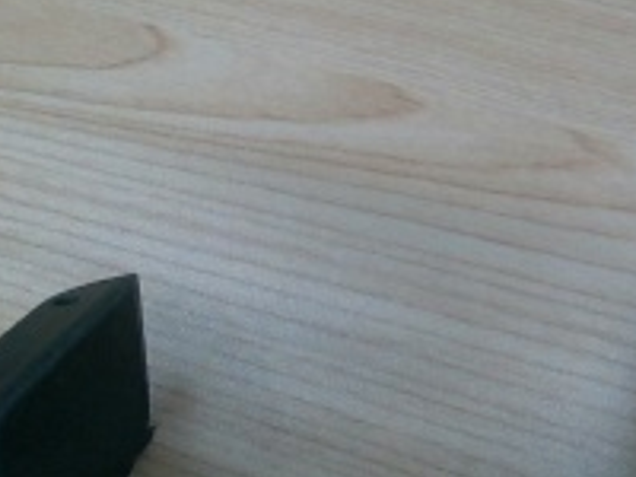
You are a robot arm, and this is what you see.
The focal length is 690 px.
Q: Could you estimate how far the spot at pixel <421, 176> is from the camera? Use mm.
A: 120mm.
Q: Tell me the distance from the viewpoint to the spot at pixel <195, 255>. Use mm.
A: 115mm.
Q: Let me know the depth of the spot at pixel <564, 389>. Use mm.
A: 99mm.
